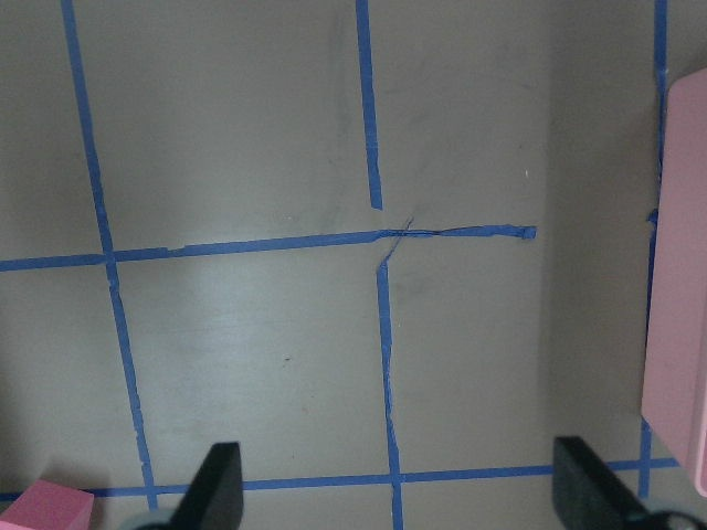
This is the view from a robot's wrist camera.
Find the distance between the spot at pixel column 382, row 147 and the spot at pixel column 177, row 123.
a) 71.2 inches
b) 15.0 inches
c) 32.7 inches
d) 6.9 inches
d
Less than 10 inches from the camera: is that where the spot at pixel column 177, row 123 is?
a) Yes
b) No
b
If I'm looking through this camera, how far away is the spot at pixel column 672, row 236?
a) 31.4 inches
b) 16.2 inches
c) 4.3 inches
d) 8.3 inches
b
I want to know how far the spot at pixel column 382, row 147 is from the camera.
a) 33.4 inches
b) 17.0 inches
b
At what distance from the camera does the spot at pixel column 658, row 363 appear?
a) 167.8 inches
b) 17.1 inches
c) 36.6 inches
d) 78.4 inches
b
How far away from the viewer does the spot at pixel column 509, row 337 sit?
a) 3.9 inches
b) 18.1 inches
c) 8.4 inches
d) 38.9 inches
b
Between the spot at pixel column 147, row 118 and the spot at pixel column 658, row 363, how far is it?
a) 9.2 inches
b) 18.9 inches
b
